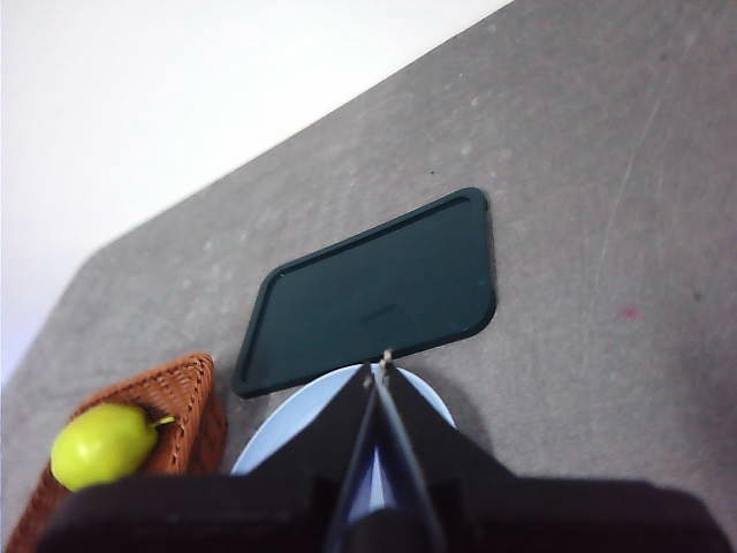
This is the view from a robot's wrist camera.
distance camera point column 507, row 125
[mm] Digits only. Answer: 518
More than 600 mm between the camera and point column 599, row 339? True or false? Answer: false
i need the depth for point column 16, row 442
[mm] Digits only. Answer: 704
